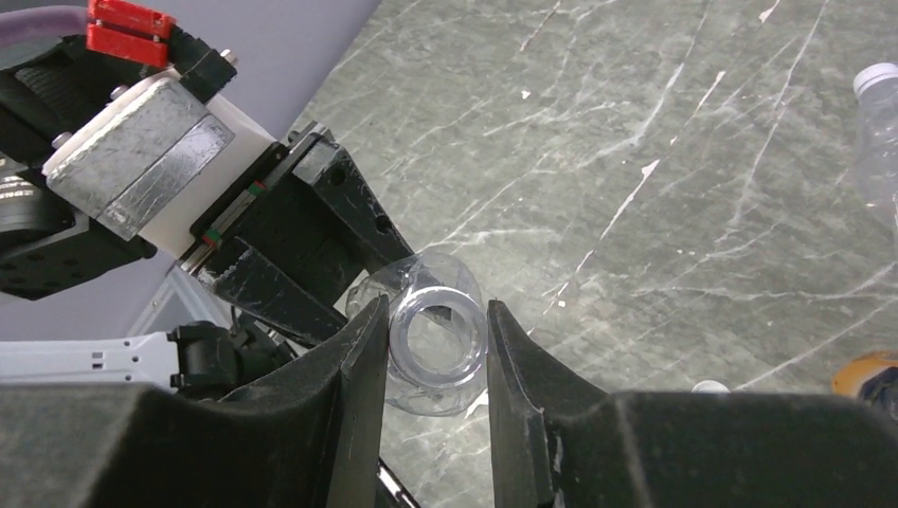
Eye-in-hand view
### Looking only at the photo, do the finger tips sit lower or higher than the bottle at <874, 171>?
Lower.

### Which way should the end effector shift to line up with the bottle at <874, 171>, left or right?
Right.

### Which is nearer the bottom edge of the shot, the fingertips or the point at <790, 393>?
The point at <790, 393>.

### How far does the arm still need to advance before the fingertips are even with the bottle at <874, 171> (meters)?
Approx. 0.221 m.

